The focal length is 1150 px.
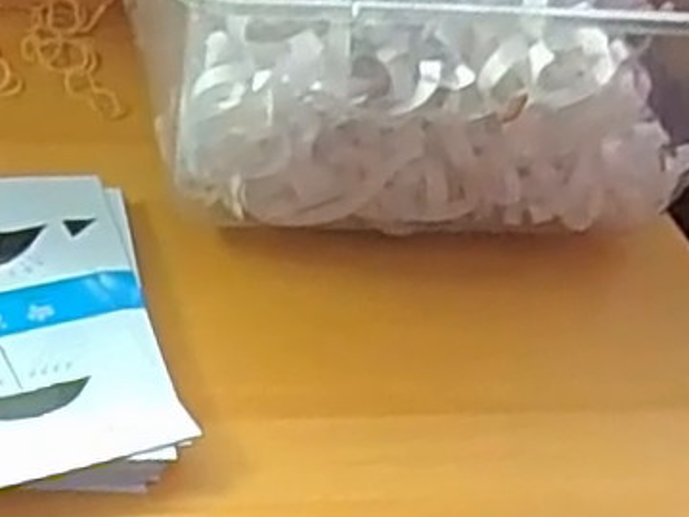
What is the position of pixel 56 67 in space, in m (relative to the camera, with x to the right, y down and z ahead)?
(-0.169, -0.114, 0.674)

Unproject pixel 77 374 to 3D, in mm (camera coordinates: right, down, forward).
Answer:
(-113, 49, 480)

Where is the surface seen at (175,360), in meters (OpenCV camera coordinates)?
(-0.075, 0.046, 0.514)

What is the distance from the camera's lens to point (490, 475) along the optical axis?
1.729 ft

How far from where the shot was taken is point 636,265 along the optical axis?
0.644 metres

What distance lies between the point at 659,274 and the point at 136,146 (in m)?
0.277

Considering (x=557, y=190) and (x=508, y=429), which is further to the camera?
(x=557, y=190)

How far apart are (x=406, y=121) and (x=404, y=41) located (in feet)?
0.119

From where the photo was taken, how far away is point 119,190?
1.929 feet

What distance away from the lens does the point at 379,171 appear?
1.909ft

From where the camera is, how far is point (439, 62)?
546 mm

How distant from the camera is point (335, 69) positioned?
1.783ft

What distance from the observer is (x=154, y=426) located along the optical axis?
46.4 centimetres

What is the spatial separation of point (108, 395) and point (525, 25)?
0.253m

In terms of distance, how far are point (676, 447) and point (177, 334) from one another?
0.237m

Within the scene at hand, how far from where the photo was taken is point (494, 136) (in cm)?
58.3

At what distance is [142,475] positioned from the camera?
0.464 metres

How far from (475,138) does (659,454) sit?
168 mm

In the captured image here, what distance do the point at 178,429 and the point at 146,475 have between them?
2.3 centimetres
